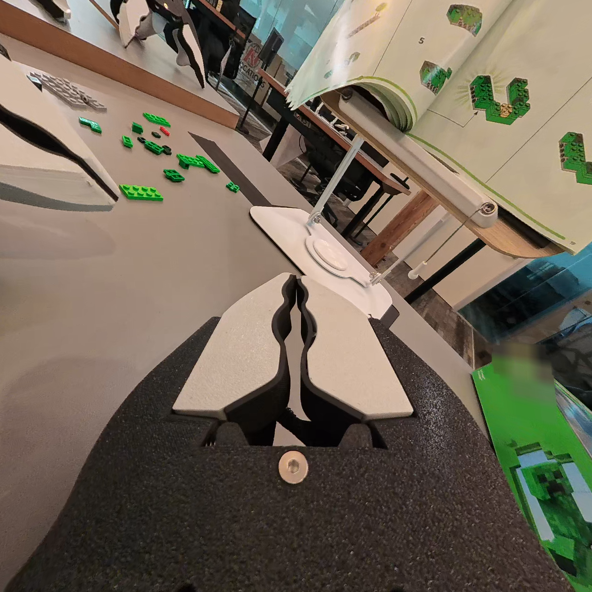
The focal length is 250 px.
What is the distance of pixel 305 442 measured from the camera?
0.160 m

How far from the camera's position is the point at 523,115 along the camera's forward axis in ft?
0.733

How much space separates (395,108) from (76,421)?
1.083 feet

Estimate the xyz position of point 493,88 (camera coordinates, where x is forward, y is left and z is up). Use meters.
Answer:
(0.229, -0.182, 0.191)

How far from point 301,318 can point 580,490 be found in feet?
0.867

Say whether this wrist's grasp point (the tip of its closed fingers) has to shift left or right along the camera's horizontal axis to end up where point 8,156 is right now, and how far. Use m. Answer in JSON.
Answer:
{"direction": "left", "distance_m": 0.103}

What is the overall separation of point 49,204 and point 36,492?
0.112 m

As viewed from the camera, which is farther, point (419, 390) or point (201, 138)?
point (201, 138)

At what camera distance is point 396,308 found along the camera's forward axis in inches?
15.79

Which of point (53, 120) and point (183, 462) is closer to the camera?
point (183, 462)

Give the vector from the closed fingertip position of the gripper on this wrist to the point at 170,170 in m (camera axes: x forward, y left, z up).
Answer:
(0.135, 0.140, 0.131)

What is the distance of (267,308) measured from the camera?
0.099 metres

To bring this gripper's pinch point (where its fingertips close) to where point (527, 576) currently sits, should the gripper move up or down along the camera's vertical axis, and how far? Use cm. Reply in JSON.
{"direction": "down", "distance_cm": 5.3}

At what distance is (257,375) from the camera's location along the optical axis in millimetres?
72

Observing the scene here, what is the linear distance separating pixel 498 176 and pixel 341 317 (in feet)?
0.816

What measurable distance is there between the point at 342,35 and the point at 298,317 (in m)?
0.294

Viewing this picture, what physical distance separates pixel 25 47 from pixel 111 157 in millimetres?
205

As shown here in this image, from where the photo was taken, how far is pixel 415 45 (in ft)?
0.675

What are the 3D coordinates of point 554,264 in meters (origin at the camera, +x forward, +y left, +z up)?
(2.768, -2.885, 0.349)

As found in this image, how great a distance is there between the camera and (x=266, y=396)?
0.067 m

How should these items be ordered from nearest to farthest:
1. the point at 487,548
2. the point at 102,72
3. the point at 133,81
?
the point at 487,548 → the point at 102,72 → the point at 133,81

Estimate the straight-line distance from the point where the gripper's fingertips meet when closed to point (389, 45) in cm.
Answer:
22.9

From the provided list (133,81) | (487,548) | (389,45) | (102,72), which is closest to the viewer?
(487,548)

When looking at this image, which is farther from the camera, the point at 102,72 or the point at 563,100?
the point at 102,72

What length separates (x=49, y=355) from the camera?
0.117 metres

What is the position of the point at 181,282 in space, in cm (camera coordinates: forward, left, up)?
(19.0, 8.8, 1.0)

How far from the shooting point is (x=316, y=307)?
0.329ft
